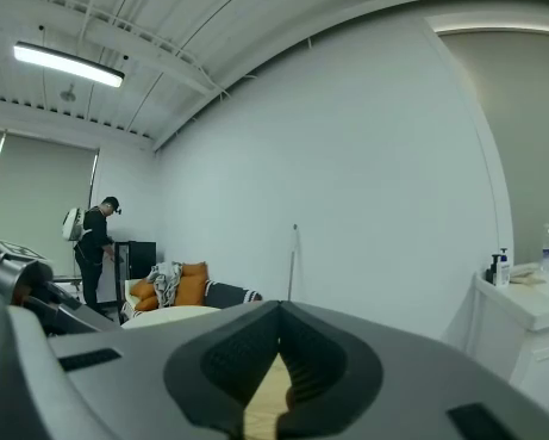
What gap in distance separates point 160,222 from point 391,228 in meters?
2.970

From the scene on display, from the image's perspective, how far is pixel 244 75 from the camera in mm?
1534

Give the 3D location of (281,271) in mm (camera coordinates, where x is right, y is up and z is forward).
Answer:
(46, -348, 1199)

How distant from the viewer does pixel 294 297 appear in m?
1.126

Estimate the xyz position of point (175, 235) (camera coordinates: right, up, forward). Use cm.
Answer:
(-128.6, -20.3, 220.6)

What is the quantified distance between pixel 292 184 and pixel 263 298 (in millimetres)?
851

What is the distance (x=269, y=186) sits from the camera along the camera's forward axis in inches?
51.26

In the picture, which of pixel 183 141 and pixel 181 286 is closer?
pixel 181 286

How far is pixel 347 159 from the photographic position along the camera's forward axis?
0.969 metres

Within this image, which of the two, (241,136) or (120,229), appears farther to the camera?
(120,229)

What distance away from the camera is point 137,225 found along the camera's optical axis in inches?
99.33

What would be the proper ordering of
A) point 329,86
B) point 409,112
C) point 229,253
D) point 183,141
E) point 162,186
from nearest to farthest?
point 409,112
point 329,86
point 229,253
point 183,141
point 162,186

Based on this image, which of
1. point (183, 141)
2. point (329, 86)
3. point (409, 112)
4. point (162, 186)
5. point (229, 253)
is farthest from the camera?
point (162, 186)

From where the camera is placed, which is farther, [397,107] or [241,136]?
[241,136]

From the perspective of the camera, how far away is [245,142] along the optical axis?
1489 mm

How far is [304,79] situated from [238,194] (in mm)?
1072

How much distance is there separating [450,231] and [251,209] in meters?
1.266

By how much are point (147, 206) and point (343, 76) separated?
10.385ft

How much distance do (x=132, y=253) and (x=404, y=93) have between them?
3.075m

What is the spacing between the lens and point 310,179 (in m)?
1.108

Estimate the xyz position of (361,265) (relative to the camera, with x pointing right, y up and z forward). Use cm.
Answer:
(46.4, -24.6, 89.3)

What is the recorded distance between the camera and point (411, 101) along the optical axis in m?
0.741

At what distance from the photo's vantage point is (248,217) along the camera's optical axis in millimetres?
1412
